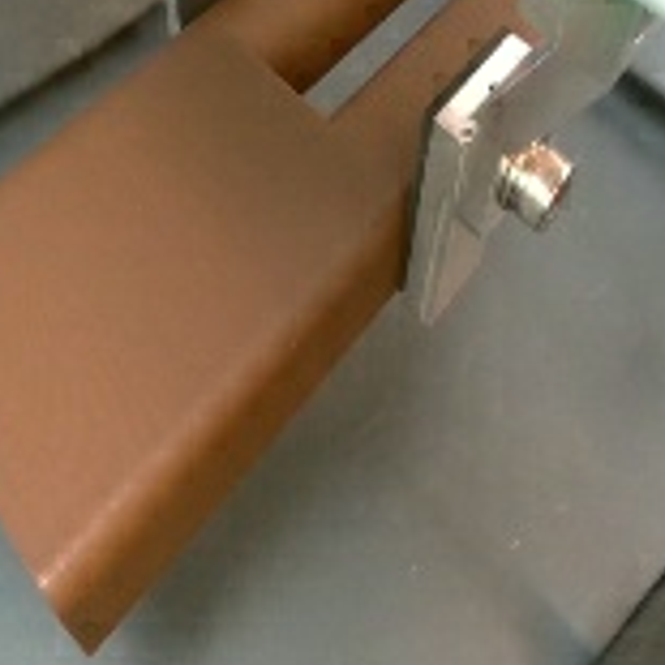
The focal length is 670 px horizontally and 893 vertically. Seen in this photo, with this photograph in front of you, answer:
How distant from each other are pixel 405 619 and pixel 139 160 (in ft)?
0.334

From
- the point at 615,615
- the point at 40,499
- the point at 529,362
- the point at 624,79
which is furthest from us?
the point at 624,79

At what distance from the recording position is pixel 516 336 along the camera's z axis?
0.202 metres

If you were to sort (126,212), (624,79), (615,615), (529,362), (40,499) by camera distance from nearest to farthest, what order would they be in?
(40,499) → (126,212) → (615,615) → (529,362) → (624,79)

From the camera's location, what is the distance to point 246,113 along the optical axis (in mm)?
134

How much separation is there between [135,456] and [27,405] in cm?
2.0

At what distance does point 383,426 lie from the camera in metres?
0.185

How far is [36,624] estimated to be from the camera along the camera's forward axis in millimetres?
155

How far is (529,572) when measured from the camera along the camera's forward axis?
6.83 inches

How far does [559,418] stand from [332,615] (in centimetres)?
7.7

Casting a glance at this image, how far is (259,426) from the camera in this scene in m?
0.119

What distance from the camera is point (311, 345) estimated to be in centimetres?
12.1

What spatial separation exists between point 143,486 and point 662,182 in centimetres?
20.1

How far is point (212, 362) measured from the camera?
0.111m

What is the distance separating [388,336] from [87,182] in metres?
0.099

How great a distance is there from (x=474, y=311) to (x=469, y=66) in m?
0.096

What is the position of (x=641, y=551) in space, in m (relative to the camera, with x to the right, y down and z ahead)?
(0.079, 0.042, 0.179)

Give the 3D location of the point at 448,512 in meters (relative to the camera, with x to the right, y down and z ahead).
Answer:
(0.029, 0.035, 0.177)

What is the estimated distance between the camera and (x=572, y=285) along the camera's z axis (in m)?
0.212

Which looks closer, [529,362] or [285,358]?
[285,358]

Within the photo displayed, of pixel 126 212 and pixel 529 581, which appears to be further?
pixel 529 581

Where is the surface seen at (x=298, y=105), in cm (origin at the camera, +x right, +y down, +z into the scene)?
(-0.7, -3.5, 13.6)
